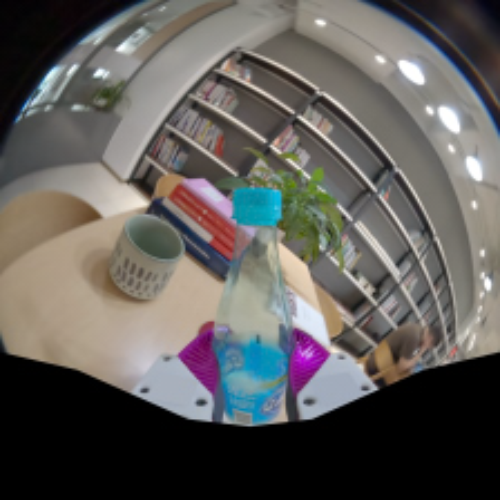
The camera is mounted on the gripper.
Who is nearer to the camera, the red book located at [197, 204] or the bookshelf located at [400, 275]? The red book
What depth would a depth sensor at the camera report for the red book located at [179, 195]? 40.4 cm
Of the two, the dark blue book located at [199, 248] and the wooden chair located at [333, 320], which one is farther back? The wooden chair
